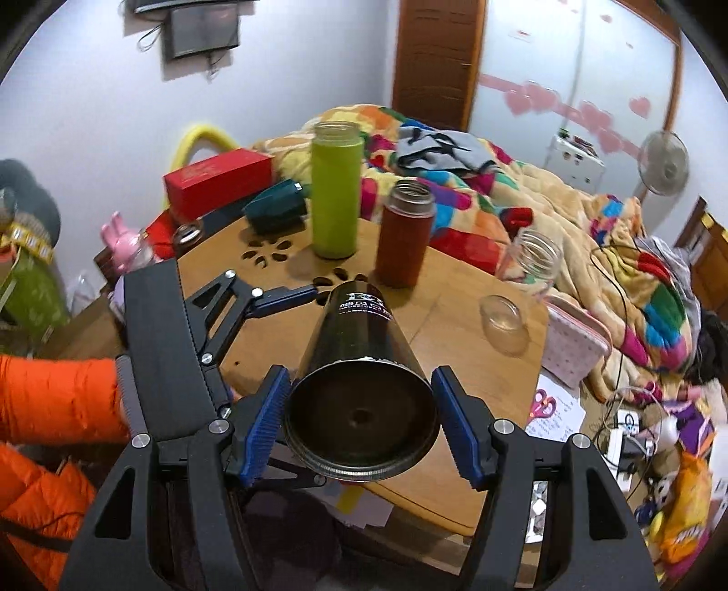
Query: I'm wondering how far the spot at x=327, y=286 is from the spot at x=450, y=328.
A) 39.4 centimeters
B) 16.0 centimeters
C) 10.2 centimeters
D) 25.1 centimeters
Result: B)
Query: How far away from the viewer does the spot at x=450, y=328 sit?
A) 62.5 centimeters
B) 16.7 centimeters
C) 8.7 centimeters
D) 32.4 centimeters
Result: D)
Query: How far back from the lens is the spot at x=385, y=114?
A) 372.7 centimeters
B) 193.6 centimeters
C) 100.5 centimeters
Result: C)
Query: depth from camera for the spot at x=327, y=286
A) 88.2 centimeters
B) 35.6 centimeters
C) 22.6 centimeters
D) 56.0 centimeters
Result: B)
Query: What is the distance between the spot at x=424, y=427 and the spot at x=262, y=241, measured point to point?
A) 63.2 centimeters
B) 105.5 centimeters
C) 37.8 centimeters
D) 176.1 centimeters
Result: C)
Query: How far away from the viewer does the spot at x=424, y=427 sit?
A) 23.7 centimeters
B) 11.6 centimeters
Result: B)
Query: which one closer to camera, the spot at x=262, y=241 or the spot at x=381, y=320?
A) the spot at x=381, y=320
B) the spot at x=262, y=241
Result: A)
